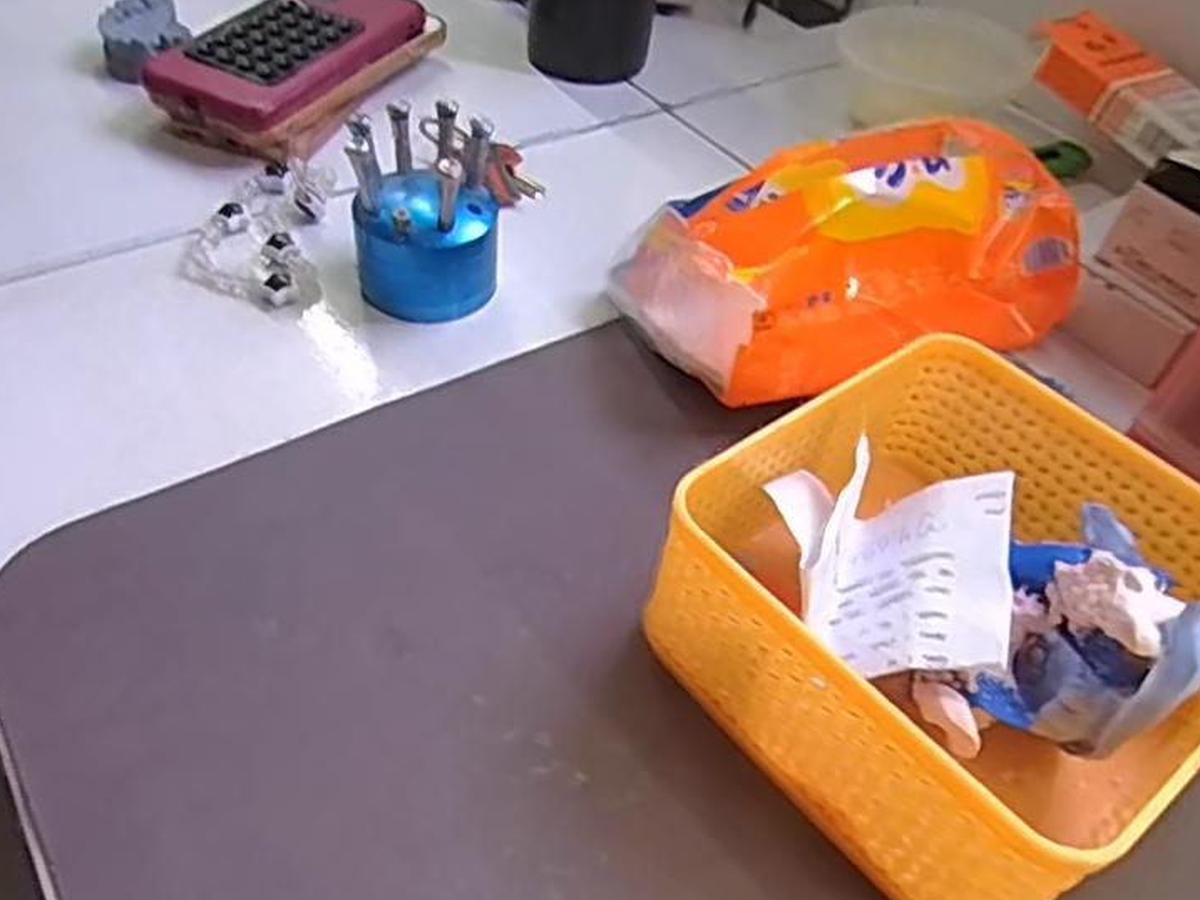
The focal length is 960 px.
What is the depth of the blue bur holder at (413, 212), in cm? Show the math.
Edges: (404, 104), (426, 324)
Actual size ≈ 9.0 cm
Size in the image = √((426 - 404)² + (324 - 104)²) = 221 px
Depth = focal length × actual size / size in the image = 960 × 9.0 / 221 = 39.1 cm
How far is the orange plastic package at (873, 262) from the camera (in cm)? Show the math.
Edges: (619, 312), (1075, 209)
Actual size ≈ 18.2 cm
Size in the image = √((1075 - 619)² + (312 - 209)²) = 467 px
Depth = focal length × actual size / size in the image = 960 × 18.2 / 467 = 37.4 cm
